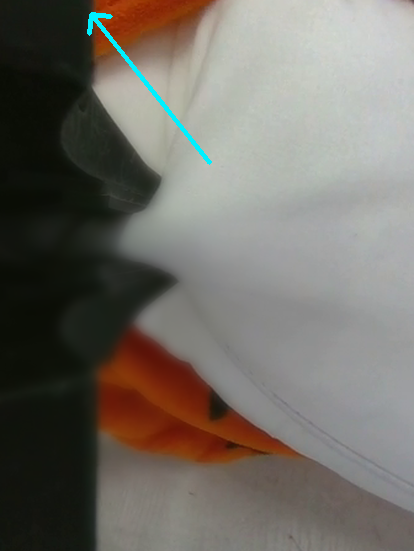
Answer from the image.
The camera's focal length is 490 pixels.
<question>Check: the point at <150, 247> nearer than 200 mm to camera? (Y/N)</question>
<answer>Y</answer>
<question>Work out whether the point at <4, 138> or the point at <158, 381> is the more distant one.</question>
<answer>point at <158, 381></answer>
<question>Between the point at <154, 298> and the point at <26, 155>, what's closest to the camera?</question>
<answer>point at <26, 155></answer>
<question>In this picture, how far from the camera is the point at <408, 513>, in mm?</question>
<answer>304</answer>
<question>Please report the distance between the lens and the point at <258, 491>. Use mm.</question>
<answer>322</answer>
